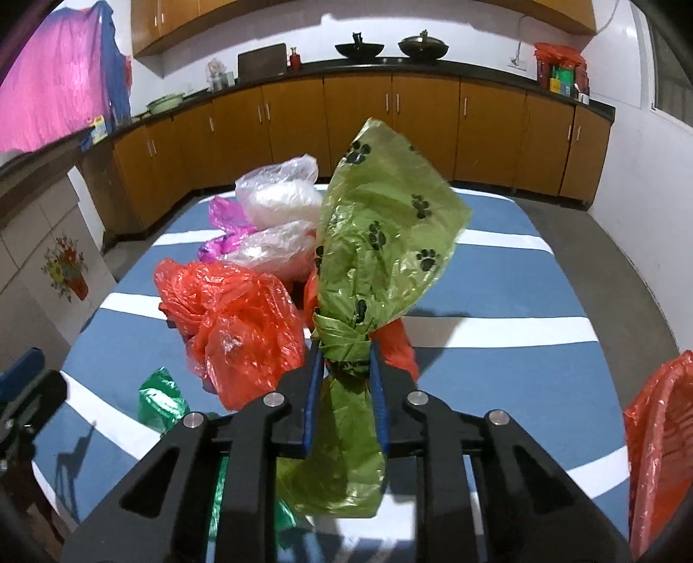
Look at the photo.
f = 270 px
Question: Based on this photo, what's the distance between the surface at column 474, row 274 and the surface at column 226, row 76?
(a) 123.3 centimetres
(b) 223.4 centimetres
(c) 68.1 centimetres
Answer: (b)

Question: Work out how far the surface at column 560, row 276 is from the camera's viewpoint.
(a) 49.5 centimetres
(b) 14.6 centimetres
(c) 22.0 centimetres
(d) 33.0 centimetres
Answer: (c)

Question: From the camera, how far is the surface at column 527, row 191?
(a) 690.0 centimetres
(b) 143.1 centimetres
(c) 314.2 centimetres
Answer: (b)

Question: Camera-to-surface at column 226, row 76 range?
(a) 79.1 centimetres
(b) 143.3 centimetres
(c) 259.4 centimetres
Answer: (b)

Question: Compute the depth of the surface at column 474, row 274 in camera coordinates.
(a) 12.1 centimetres
(b) 84.9 centimetres
(c) 44.4 centimetres
(d) 23.2 centimetres
Answer: (d)

Question: What's the camera's distance to the surface at column 315, row 111?
(a) 29.3 centimetres
(b) 129.4 centimetres
(c) 61.6 centimetres
Answer: (b)

